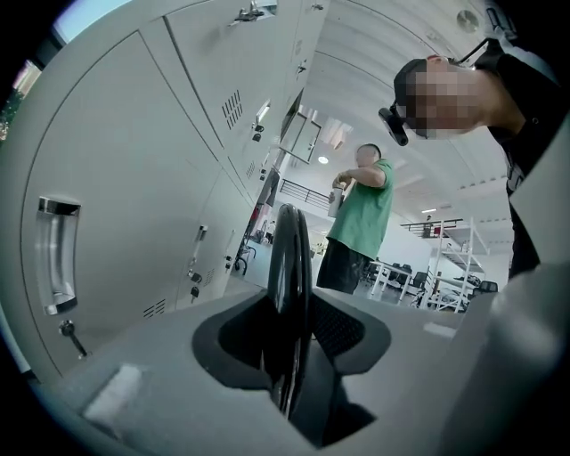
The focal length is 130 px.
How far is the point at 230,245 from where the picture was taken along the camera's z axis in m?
0.608

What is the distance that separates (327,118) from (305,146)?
16.769 feet

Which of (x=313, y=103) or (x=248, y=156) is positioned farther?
(x=313, y=103)

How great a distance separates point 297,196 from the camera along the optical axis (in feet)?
25.496

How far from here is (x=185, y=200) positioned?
8.05 inches

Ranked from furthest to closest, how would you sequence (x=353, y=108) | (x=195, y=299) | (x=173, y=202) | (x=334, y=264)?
1. (x=353, y=108)
2. (x=334, y=264)
3. (x=195, y=299)
4. (x=173, y=202)

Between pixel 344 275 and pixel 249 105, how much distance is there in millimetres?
809

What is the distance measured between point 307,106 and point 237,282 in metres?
2.383

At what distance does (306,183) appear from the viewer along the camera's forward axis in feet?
25.150

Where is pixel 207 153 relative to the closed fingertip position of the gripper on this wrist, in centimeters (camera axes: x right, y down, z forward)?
(-15.4, -18.6, 10.3)

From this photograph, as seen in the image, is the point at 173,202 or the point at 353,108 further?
the point at 353,108

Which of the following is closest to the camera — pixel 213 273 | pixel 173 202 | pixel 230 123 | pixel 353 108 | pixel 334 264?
pixel 173 202

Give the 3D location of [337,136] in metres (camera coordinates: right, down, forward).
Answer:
(2.137, -3.770, 4.983)

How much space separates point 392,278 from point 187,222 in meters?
6.766

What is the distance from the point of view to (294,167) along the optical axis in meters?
7.577

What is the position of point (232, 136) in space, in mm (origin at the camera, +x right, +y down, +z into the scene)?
(-125, -201, 263)

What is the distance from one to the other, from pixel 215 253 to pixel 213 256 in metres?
0.015

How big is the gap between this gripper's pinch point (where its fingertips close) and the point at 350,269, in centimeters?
67.7

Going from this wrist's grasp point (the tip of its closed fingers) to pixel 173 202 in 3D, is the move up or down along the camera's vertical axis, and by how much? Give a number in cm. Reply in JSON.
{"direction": "up", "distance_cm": 8.8}

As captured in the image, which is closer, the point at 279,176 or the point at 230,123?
the point at 230,123

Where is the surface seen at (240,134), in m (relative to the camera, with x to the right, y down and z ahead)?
(-0.117, -0.231, 0.296)

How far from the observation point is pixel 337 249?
0.730 meters

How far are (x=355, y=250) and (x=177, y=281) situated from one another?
74.6cm

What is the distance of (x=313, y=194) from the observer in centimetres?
775.5

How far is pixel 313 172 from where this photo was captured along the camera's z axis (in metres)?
7.538

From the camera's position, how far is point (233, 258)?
0.784 m

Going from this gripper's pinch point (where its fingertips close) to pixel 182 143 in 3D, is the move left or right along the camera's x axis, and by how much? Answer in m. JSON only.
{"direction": "left", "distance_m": 0.155}
